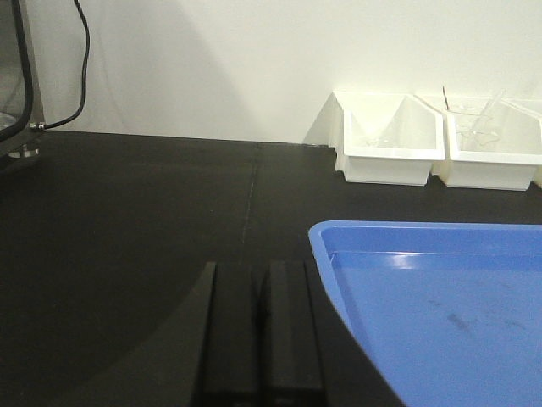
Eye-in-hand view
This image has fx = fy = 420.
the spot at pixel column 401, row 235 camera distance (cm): 47.8
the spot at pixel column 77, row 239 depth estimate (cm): 49.0
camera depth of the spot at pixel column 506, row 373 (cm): 32.5
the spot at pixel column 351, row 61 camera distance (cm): 80.2
